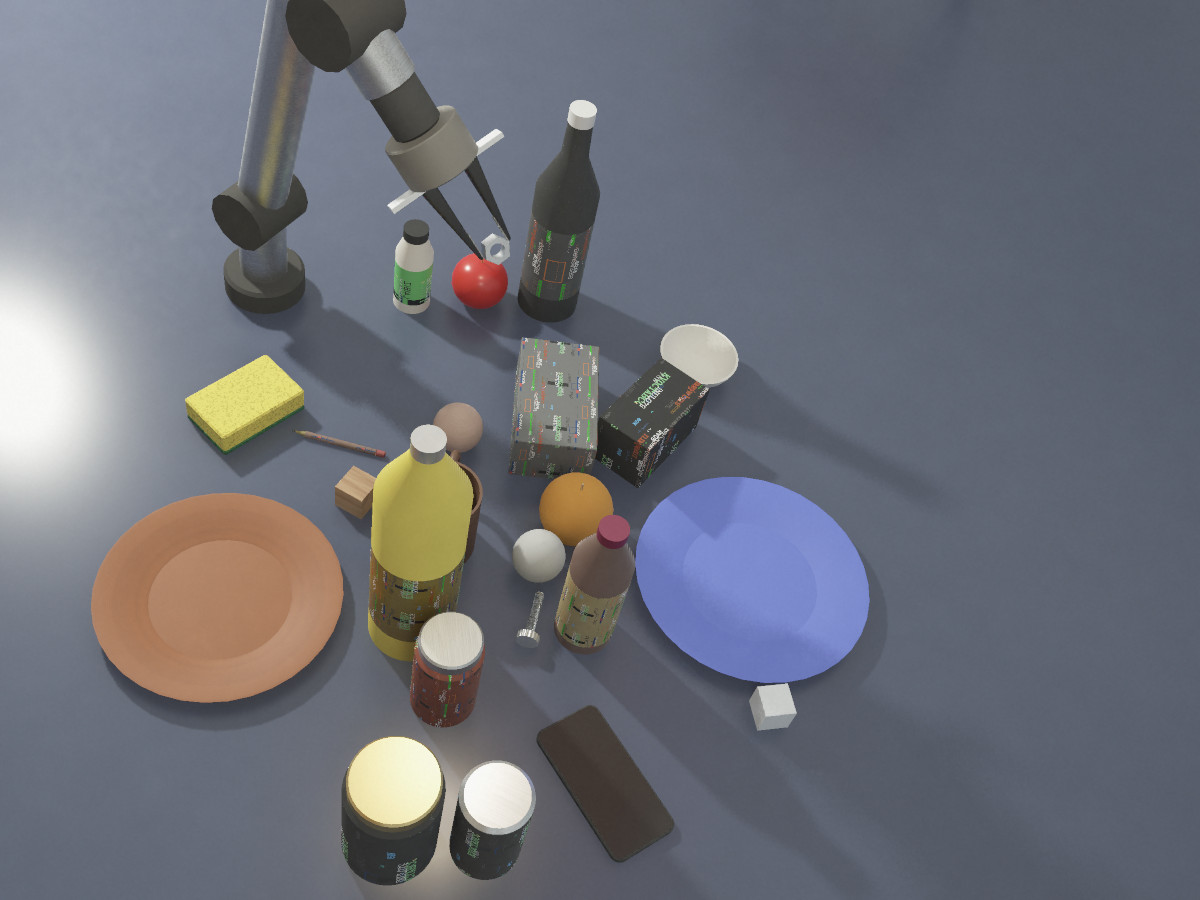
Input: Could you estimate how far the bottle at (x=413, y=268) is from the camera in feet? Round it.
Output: Roughly 5 feet.
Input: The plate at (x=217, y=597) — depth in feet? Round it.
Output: Roughly 4 feet.
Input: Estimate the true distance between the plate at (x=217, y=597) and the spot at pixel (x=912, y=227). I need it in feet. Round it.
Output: Roughly 4 feet.
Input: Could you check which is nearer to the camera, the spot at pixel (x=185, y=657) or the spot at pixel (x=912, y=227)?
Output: The spot at pixel (x=185, y=657).
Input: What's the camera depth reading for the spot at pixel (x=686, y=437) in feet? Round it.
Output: Roughly 5 feet.
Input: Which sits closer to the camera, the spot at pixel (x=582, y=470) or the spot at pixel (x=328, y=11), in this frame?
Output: The spot at pixel (x=328, y=11).
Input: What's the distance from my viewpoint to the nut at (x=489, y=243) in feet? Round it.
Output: Roughly 4 feet.
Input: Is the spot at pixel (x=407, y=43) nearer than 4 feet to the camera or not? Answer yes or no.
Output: No.
